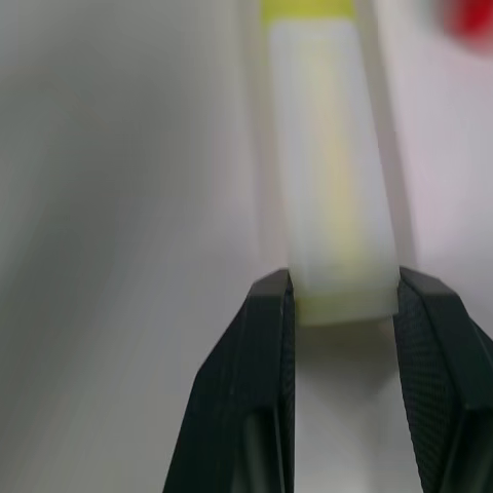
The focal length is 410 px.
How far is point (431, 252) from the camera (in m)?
0.107
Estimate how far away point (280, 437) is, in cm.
6.2
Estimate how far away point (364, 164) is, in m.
0.093
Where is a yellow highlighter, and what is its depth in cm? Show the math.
Position in the image: (340, 238)
Edge pixels: (278, 164), (378, 152)
Apparent size = sqrt((378 - 278)^2 + (164 - 152)^2) = 101 px
Real size ≈ 2.3 cm
Distance = focal length * real size / apparent size = 410 * 2.3 / 101 = 9.3 cm
